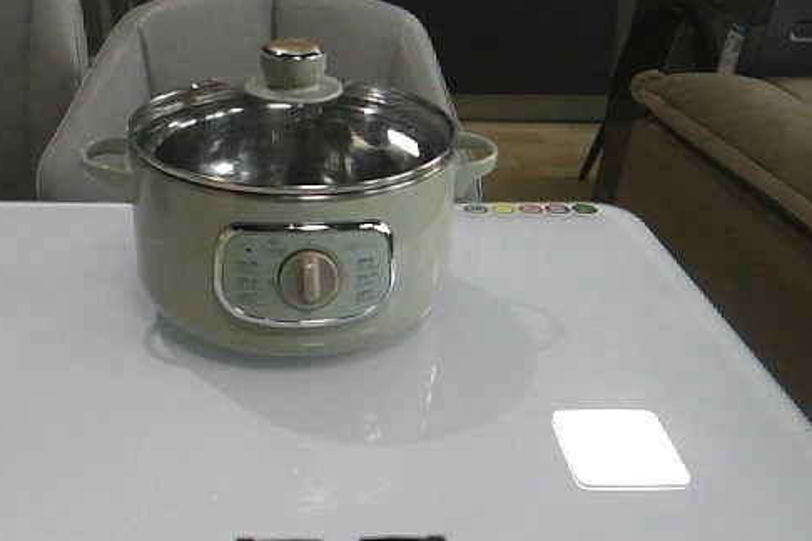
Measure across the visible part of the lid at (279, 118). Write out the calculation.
Real size ≈ 23.6 cm
Opposite edges: (131, 118), (448, 118)
Size in the image = 448 − 131 = 317 px
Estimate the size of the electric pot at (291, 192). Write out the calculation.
Real size ≈ 25.4 cm
Opposite edges: (128, 124), (438, 285)
Size in the image = √((438 − 128)² + (285 − 124)²) = 349 px
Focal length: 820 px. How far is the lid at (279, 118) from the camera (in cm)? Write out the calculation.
Depth = focal length × real size / size in the image = 820 × 23.6 / 317 = 61.0 cm
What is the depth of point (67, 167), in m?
0.88
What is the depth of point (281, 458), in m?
0.52
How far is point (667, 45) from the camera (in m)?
1.87
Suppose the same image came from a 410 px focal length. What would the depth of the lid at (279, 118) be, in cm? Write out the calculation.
Depth = focal length × real size / size in the image = 410 × 23.6 / 317 = 30.5 cm
